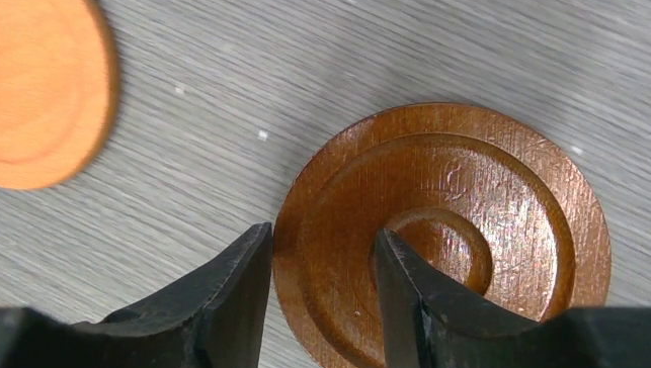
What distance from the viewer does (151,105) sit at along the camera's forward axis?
161 mm

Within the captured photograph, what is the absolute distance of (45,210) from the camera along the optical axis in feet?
0.584

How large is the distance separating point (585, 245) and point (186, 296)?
118 mm

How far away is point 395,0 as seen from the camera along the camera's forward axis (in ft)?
0.460

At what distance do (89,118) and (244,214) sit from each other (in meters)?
0.066

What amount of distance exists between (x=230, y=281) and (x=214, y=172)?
0.075m

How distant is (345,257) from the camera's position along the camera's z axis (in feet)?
0.494

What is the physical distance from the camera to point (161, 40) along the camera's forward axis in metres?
0.156

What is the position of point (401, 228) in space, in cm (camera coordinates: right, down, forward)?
(2.5, 1.5, 14.4)

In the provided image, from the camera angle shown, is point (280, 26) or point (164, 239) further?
point (164, 239)

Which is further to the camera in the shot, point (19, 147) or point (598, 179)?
point (19, 147)

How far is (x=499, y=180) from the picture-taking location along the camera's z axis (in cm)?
13.5

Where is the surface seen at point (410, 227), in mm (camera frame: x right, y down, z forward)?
(28, 14, 143)

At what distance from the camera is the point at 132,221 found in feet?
0.563

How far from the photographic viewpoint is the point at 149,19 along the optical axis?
0.510ft

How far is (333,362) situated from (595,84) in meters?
0.127

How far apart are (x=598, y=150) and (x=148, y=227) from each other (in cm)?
16.2

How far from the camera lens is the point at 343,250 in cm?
15.1

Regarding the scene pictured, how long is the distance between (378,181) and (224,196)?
5.8cm

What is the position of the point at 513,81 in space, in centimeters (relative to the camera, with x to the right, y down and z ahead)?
(6.0, -3.3, 13.8)
